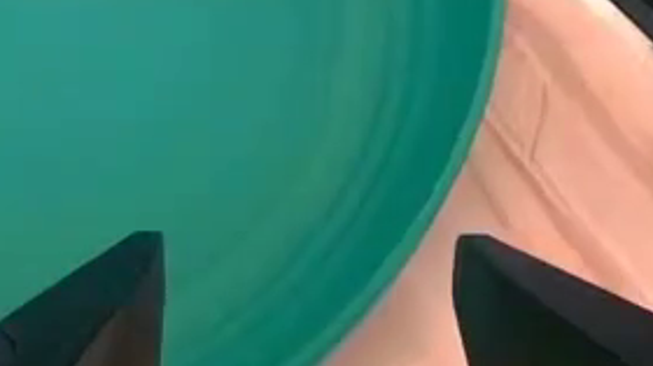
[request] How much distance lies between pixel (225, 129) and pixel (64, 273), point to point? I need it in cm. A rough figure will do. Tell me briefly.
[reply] A straight line from pixel (225, 129) to pixel (64, 273) would be 6 centimetres long.
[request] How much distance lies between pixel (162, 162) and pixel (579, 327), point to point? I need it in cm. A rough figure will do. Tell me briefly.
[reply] A straight line from pixel (162, 162) to pixel (579, 327) would be 15 centimetres long.
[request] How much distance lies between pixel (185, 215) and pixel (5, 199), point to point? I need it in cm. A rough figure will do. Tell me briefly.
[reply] A straight line from pixel (185, 215) to pixel (5, 199) would be 5 centimetres long.
